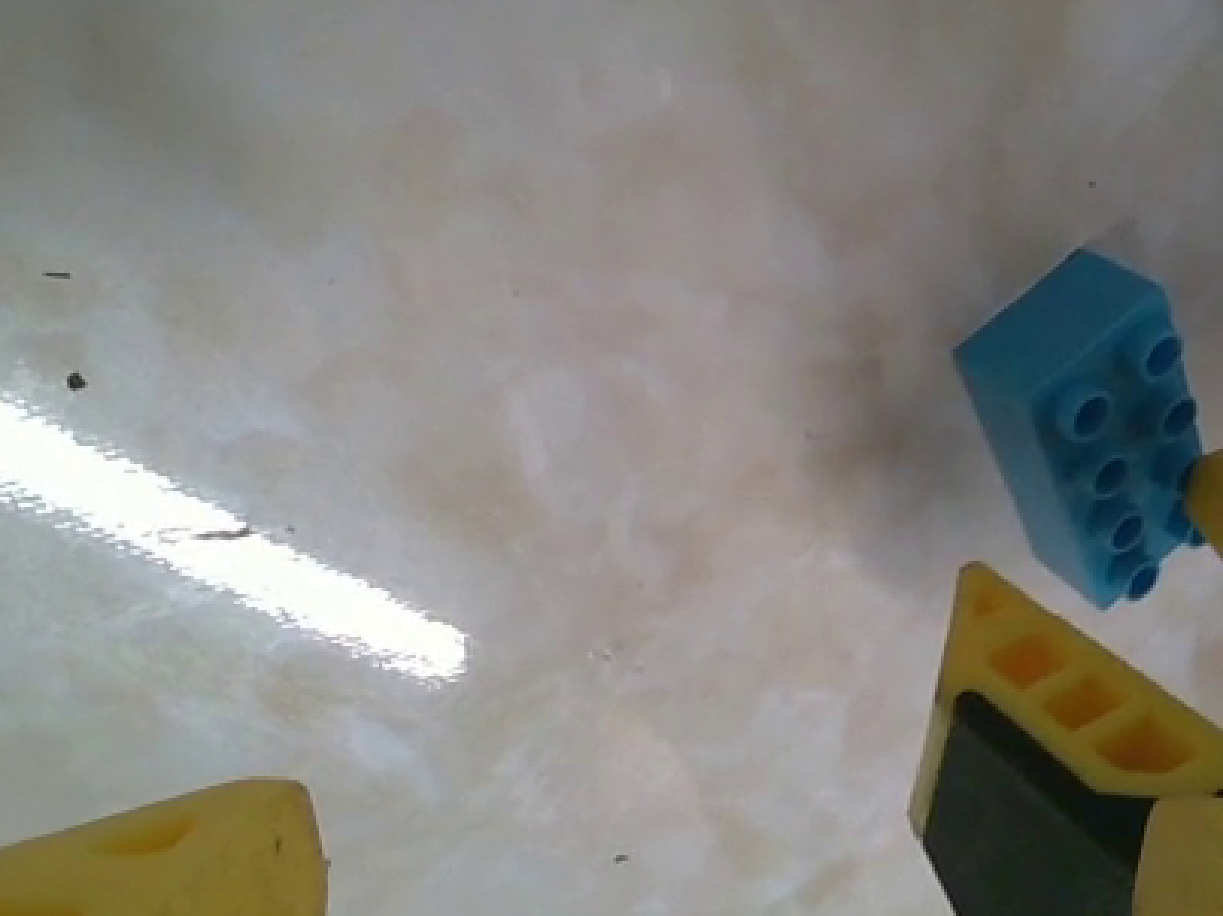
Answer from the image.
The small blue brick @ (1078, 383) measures 3.5 cm across.
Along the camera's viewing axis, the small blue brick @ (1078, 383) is 19.6 cm out.
